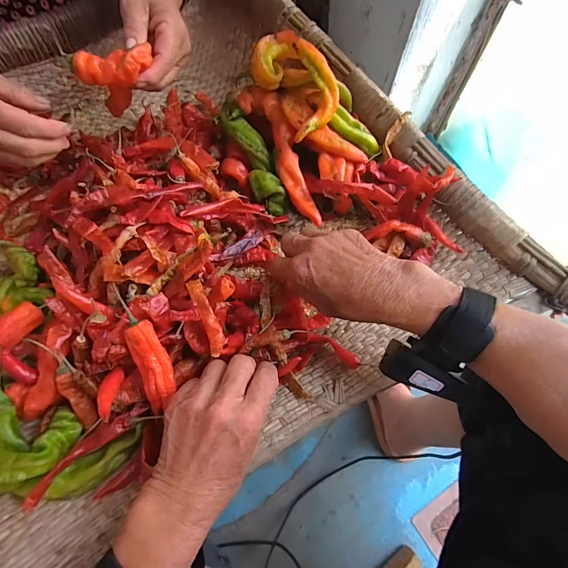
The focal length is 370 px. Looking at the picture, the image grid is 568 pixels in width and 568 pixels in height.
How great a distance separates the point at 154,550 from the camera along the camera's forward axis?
0.775ft

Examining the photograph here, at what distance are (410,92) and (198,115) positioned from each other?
1.871 feet

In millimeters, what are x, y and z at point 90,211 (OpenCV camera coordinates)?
(-195, -74, 370)

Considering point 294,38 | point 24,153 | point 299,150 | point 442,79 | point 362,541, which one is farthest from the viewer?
point 442,79

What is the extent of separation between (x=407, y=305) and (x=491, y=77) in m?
0.817

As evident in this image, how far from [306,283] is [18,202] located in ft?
1.271

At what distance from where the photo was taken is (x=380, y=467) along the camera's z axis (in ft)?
2.249

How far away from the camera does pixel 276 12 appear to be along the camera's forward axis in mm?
473

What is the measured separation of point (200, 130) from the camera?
1.591 ft

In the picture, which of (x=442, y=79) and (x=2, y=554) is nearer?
(x=2, y=554)

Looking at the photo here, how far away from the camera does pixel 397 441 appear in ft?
2.100

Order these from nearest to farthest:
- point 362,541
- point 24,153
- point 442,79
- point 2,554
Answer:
point 2,554 → point 24,153 → point 362,541 → point 442,79

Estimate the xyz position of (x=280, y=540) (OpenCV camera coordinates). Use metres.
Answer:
(-0.007, 0.439, 0.629)

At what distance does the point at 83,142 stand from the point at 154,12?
201mm

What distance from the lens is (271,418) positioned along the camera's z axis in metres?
0.333

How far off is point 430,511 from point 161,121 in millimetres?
779

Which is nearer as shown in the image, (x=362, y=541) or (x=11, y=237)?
(x=11, y=237)

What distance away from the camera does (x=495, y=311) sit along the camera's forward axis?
0.263m

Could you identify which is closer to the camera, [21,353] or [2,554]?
[2,554]

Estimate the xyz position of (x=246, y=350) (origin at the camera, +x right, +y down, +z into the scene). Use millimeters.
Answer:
(-33, 59, 326)

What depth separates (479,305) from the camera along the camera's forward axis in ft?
0.847

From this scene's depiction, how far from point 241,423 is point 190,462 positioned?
0.143 ft

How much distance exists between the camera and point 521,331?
0.252 meters
